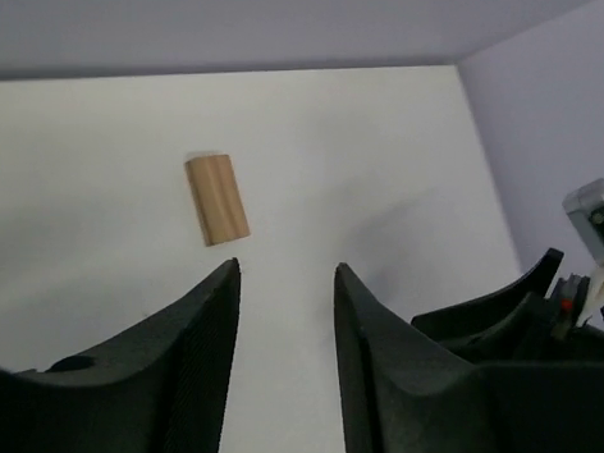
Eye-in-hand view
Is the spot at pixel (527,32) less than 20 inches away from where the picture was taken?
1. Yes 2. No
2.
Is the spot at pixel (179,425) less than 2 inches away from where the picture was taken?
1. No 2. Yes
1.
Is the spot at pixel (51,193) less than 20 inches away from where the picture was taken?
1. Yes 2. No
1.
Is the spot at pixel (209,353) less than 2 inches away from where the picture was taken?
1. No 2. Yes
1.
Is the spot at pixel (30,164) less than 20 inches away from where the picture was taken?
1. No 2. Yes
2.
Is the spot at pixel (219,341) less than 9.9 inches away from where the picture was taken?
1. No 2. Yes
2.
